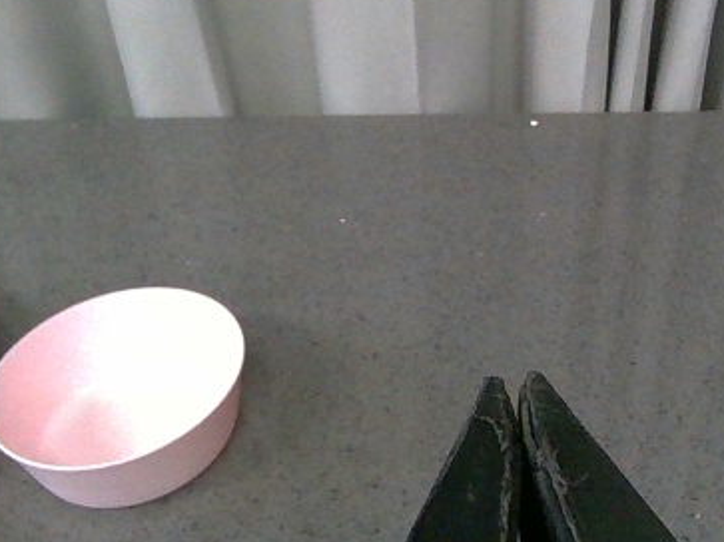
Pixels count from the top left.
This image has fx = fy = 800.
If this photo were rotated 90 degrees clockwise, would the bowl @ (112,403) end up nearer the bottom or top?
top
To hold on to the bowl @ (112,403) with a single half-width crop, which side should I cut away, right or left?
right
